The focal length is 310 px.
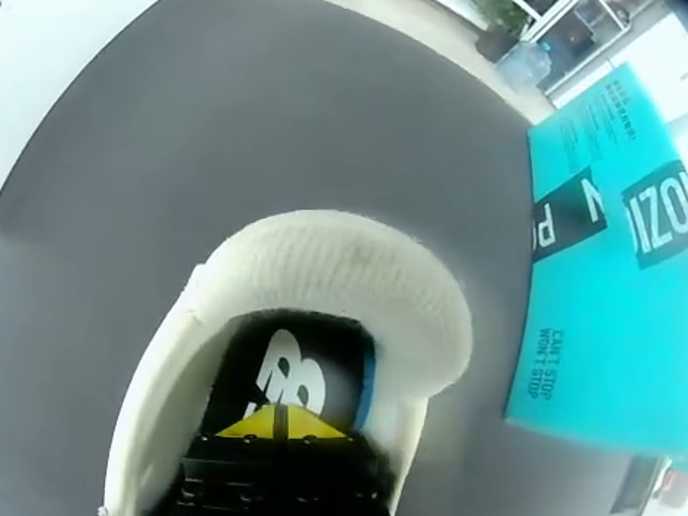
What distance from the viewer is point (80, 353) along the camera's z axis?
0.11m

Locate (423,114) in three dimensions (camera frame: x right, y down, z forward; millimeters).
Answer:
(65, -111, 215)

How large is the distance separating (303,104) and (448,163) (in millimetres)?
108

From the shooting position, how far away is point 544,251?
20.8 cm

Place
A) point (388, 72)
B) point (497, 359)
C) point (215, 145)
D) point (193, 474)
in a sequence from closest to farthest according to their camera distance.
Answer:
1. point (193, 474)
2. point (215, 145)
3. point (497, 359)
4. point (388, 72)

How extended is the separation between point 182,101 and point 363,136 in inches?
4.59

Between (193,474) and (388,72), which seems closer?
(193,474)

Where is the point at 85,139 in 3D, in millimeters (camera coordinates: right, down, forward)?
(-153, -81, 130)

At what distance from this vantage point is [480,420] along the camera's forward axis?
0.572 ft

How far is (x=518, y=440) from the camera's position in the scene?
0.605ft

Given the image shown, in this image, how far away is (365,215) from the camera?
0.574ft

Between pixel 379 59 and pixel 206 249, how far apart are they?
0.21 m

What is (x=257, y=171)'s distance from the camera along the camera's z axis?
0.16 metres

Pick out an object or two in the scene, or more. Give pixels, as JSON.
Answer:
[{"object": "white collar", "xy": [331, 267]}, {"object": "black insole", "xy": [303, 370]}]

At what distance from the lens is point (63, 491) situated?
3.08 inches

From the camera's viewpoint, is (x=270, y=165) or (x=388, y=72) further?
(x=388, y=72)

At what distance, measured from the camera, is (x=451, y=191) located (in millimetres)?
203

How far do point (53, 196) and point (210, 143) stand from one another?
4.03 inches
